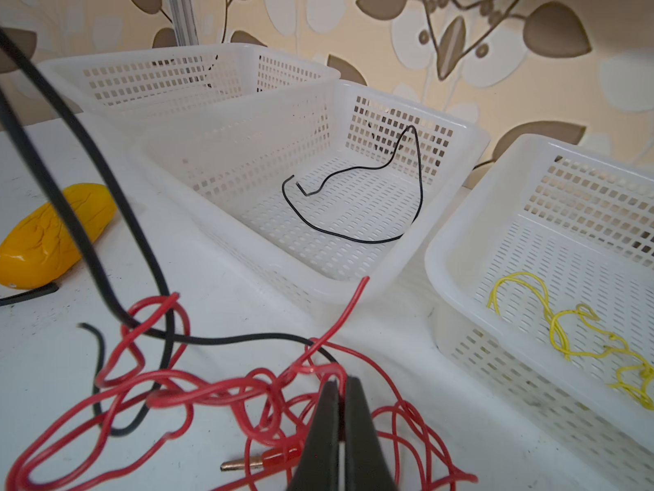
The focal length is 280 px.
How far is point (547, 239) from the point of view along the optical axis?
36.5cm

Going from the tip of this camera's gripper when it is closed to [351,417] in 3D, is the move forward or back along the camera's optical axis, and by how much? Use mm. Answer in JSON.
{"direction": "back", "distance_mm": 21}

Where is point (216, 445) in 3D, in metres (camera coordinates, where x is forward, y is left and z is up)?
(0.195, 0.074, -0.127)

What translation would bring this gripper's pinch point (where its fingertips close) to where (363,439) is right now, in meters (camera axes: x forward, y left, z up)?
(-0.027, -0.005, 0.004)

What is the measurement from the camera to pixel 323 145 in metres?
0.458

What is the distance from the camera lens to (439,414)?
0.216m

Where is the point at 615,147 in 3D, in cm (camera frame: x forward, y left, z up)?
(35.3, -39.7, 12.6)

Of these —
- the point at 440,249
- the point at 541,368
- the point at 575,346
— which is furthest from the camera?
the point at 575,346

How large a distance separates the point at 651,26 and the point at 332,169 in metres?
0.407

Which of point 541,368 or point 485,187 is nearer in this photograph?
point 541,368

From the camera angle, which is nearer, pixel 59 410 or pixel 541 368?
pixel 541 368

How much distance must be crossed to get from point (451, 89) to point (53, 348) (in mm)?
554

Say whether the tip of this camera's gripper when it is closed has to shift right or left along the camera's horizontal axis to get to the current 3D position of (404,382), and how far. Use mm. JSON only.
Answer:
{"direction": "right", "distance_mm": 62}

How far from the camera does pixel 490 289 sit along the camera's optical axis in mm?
300

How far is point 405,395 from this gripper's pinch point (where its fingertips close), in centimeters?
15.6

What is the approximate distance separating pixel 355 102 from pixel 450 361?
37.6cm

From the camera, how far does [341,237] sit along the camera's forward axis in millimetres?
332

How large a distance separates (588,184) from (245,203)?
449 mm

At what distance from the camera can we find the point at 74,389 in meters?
0.213

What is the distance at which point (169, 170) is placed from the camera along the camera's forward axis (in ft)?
0.917

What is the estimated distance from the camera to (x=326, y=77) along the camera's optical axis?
424 millimetres

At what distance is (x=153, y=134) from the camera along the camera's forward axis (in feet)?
0.866

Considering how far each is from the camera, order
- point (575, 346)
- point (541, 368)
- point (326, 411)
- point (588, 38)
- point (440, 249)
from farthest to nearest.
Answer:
point (588, 38), point (575, 346), point (440, 249), point (541, 368), point (326, 411)

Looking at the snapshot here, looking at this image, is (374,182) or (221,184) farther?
(374,182)

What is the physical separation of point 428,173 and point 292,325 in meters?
0.297

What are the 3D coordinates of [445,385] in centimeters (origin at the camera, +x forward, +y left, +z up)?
(23.0, -10.1, -11.0)

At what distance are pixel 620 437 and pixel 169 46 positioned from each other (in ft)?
2.984
